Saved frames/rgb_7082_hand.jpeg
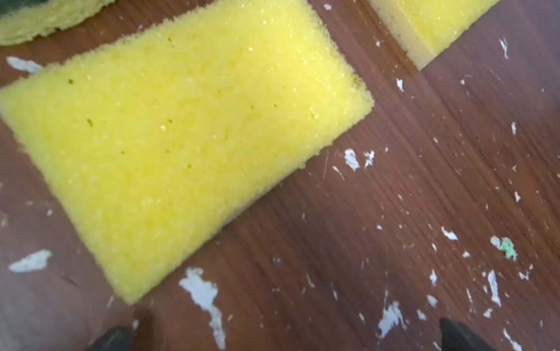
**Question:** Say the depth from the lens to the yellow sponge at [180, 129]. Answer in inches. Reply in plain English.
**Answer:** Looks like 4.3 in.

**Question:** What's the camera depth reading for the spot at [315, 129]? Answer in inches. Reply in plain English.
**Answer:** The spot at [315, 129] sits about 5.2 in away.

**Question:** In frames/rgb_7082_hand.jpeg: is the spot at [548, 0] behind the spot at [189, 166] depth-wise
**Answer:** Yes

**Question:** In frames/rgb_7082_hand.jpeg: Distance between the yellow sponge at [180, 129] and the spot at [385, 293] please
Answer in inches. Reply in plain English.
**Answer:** About 4.2 in.

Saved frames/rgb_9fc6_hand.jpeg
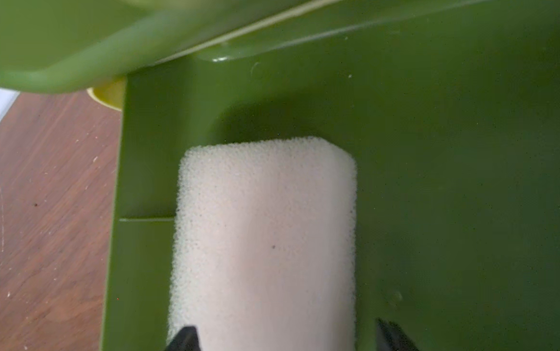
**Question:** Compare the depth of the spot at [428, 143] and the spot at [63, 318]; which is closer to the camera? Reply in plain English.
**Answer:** It's the spot at [428, 143].

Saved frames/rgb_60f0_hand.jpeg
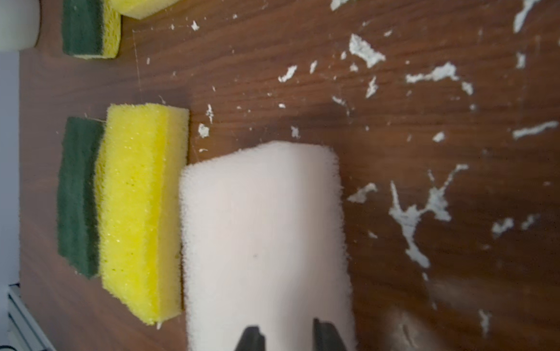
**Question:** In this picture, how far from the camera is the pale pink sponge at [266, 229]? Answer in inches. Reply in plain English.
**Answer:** About 4.3 in from the camera.

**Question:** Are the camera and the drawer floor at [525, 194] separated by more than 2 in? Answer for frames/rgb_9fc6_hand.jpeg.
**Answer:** Yes

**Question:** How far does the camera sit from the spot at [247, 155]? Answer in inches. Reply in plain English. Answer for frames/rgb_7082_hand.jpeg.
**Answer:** Roughly 4.6 in from the viewpoint.

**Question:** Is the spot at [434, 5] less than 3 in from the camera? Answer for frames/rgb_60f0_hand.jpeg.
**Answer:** No

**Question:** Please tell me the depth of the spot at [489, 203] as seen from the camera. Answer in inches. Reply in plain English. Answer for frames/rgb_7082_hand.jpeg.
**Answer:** I'd say 7.1 in.

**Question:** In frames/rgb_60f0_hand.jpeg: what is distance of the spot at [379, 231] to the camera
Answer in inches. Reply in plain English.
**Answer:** Around 4.8 in.

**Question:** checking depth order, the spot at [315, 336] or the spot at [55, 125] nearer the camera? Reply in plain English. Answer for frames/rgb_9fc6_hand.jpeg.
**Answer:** Pretty sure it's the spot at [315, 336].

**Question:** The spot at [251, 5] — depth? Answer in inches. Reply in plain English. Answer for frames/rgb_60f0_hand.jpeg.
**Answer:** Maybe 6.7 in.

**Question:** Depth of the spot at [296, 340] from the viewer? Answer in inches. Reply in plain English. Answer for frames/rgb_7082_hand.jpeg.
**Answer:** The spot at [296, 340] sits about 4.9 in away.

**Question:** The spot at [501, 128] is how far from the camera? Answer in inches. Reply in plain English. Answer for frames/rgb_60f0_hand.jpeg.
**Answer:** That's 3.9 in.

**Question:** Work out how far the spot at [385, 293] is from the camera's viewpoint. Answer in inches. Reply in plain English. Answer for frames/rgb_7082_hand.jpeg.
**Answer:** Estimated at 5.6 in.

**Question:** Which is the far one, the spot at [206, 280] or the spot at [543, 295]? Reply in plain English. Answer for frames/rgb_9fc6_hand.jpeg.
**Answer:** the spot at [206, 280]

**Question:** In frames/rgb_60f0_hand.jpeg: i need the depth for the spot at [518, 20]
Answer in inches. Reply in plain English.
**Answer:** That's 3.8 in.

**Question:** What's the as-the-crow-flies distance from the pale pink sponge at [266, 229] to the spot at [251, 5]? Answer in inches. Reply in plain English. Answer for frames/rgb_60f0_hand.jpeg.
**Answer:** It's about 4.7 in.

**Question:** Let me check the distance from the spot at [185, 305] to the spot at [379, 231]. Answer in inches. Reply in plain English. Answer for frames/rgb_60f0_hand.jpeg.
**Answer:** My estimate is 5.3 in.

